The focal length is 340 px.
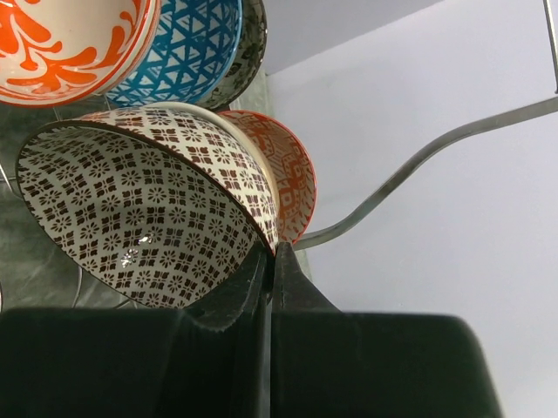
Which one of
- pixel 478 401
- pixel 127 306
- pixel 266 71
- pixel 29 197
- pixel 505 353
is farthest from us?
pixel 266 71

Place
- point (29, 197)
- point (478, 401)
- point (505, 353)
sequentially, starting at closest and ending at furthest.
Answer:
point (478, 401), point (29, 197), point (505, 353)

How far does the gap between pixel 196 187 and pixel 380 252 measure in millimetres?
466

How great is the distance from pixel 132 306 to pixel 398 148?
46.9cm

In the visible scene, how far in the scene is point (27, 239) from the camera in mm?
202

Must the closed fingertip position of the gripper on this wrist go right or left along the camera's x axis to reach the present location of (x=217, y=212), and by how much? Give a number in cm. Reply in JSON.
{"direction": "left", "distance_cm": 3.0}

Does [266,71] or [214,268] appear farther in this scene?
[266,71]

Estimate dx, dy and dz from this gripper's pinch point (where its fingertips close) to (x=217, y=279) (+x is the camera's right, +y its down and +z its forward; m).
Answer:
(-0.030, 0.019, 0.029)

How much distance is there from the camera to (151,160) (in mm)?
166

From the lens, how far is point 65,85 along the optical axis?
178 mm

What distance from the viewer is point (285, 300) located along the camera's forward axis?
8.3 centimetres

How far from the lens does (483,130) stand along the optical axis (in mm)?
257

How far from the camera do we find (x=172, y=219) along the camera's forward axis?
184 millimetres

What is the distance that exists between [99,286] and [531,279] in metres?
0.561

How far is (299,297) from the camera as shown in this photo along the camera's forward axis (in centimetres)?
8.5

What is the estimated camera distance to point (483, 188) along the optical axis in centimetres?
52.3

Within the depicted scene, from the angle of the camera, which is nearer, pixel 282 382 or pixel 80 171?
pixel 282 382

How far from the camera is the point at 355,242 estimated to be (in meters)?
0.601

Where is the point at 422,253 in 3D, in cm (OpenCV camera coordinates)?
(22.2, 7.6, 55.9)

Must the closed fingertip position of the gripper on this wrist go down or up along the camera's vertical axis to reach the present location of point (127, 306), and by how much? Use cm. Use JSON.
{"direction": "down", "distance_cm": 5.5}

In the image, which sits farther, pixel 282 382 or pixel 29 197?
pixel 29 197

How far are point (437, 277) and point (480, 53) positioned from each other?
0.354 m

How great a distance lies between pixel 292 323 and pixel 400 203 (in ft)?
1.874

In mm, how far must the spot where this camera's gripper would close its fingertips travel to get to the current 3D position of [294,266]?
39

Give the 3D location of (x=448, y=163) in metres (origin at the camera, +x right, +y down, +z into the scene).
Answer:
(0.258, -0.070, 0.542)

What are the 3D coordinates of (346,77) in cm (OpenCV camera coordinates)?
(10.6, -22.9, 60.2)

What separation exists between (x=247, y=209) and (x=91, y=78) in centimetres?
13.2
